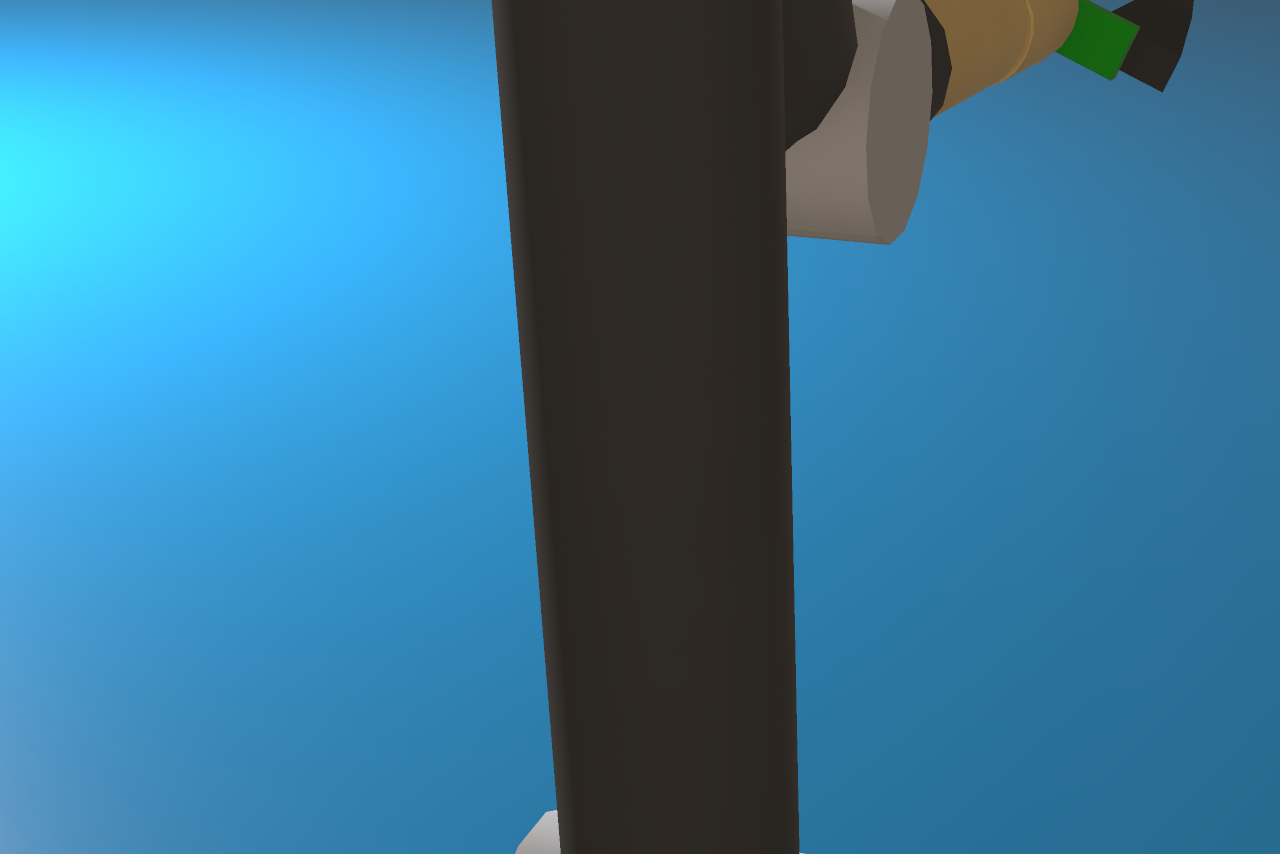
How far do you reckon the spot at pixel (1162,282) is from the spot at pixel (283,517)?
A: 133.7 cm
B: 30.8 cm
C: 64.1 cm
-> C: 64.1 cm
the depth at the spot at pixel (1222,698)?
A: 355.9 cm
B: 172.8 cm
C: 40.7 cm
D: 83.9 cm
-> D: 83.9 cm
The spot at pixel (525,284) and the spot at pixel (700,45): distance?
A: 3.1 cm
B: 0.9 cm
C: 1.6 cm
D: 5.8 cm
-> D: 5.8 cm
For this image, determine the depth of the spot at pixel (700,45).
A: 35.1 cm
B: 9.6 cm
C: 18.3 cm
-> A: 35.1 cm
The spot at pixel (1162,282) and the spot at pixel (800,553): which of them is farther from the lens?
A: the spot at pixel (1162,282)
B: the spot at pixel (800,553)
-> A: the spot at pixel (1162,282)
